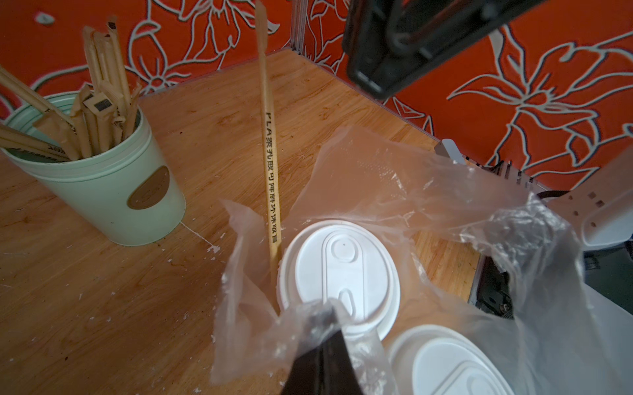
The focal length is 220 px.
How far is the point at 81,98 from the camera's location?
16.8 cm

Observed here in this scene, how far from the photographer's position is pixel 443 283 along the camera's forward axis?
1.190ft

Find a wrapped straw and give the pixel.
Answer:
[270, 171]

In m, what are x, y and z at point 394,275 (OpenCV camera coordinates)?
(0.033, 0.035, 0.098)

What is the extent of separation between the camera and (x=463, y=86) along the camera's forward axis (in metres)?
0.568

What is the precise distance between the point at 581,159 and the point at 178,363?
84.1cm

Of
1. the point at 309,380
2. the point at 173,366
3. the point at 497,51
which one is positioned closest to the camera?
the point at 309,380

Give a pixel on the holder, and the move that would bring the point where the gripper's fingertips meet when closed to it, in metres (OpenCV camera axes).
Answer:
(102, 191), offset (-0.219, -0.050, 0.127)

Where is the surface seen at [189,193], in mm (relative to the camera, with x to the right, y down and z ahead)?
(-215, 3, 365)

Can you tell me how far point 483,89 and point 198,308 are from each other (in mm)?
720

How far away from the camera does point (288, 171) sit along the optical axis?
0.433 metres

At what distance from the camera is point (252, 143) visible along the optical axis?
1.495ft

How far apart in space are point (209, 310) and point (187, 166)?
9.28 inches

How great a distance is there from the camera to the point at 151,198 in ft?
0.877

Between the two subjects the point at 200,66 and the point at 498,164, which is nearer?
the point at 200,66

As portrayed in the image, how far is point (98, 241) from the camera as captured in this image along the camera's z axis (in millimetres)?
299

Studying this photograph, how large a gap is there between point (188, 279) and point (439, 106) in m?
0.696

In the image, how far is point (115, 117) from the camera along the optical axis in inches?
7.62

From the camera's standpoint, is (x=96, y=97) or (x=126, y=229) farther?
(x=126, y=229)
